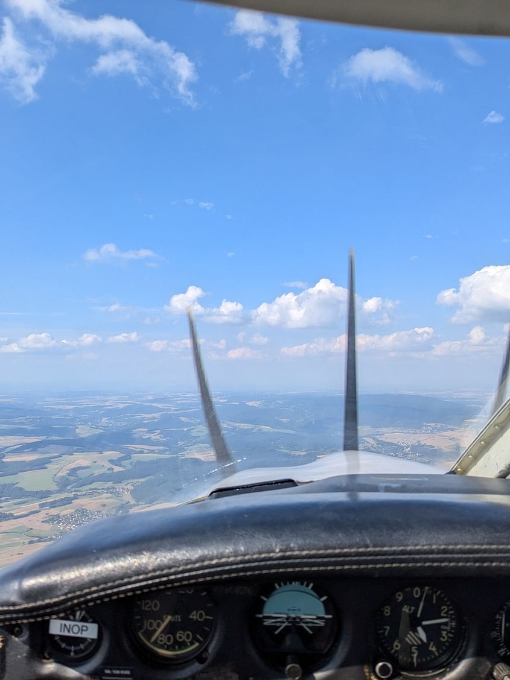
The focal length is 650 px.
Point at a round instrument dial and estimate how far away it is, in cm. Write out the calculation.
Position in the image: (419, 628)
Edge pixels: (391, 597), (448, 662)
Size in pixels = sqrt((448 - 391)^2 + (662 - 597)^2) = 86 px
Actual size ≈ 7.5 cm
Depth = focal length * actual size / size in pixels = 650 * 7.5 / 86 = 56.7 cm
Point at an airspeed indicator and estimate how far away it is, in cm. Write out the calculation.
Position in the image: (174, 622)
Edge pixels: (134, 630), (213, 615)
Size in pixels = sqrt((213 - 134)^2 + (630 - 615)^2) = 80 px
Actual size ≈ 7.1 cm
Depth = focal length * actual size / size in pixels = 650 * 7.1 / 80 = 57.7 cm
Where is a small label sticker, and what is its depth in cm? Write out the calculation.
Position in the image: (73, 628)
Edge pixels: (49, 625), (98, 631)
Size in pixels = sqrt((98 - 49)^2 + (631 - 625)^2) = 49 px
Actual size ≈ 4.2 cm
Depth = focal length * actual size / size in pixels = 650 * 4.2 / 49 = 55.7 cm
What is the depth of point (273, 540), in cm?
51.3
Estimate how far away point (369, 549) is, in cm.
50.5
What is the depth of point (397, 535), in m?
0.514
